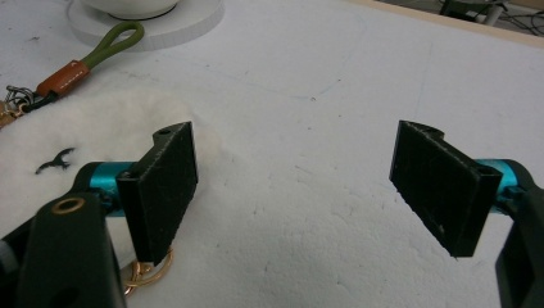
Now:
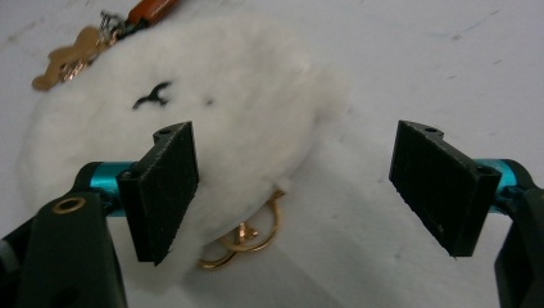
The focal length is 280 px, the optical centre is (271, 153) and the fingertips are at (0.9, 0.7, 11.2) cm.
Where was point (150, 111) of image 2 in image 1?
[53, 174]
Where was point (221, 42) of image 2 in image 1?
[121, 112]
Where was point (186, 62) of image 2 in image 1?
[89, 130]
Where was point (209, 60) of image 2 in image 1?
[111, 127]
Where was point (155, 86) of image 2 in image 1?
[59, 153]
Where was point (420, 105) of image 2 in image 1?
[286, 151]
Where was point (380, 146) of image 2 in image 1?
[255, 185]
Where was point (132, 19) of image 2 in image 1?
[41, 92]
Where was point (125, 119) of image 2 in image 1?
[26, 184]
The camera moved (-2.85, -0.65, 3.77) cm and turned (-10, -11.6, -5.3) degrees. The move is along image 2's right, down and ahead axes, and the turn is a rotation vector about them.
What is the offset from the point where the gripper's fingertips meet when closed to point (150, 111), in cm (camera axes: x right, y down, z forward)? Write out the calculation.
In image 1: (53, 174)
Lens distortion: small, but the point shifts too little to triangulate reliably
Depth ≈ 14.8 cm
Right of the camera = (x - centre x) · depth / focal length = (150 - 271) · 14.8 / 280 = -6.4 cm
Down from the camera = (y - centre y) · depth / focal length = (111 - 153) · 14.8 / 280 = -2.2 cm
From the fingertips = (right, down, depth) - fingertips = (-6.4, -2.2, 14.8) - (0.9, 0.7, 11.2) = (-7.3, -2.9, 3.6) cm
Between the fingers? no
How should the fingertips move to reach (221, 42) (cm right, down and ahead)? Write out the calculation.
In image 1: (121, 112)
Lens distortion: small
Without the rotation = (121, 112) rotated by (10, 11.6, 5.3) degrees = (189, 55)
Parallax in x = 189 - 221 = -32 px
Pixels from centre = 189 - 271 = -82 px
Depth = (focal length · move right - pixels from centre · move ahead) / parallax = (280 · (-2.85) - (-82) · 3.77) / (-32) = (-798 - (-309.14)) / (-32) = -488.86 / (-32) = 15.3 cm
Right of the camera = (x - centre x) · depth / focal length = (221 - 271) · 15.3 / 280 = -2.7 cm
Down from the camera = (y - centre y) · depth / focal length = (42 - 153) · 15.3 / 280 = -6.1 cm
From the fingertips = (right, down, depth) - fingertips = (-2.7, -6.1, 15.3) - (0.9, 0.7, 11.2) = (-3.6, -6.8, 4.1) cm
Between the fingers? no
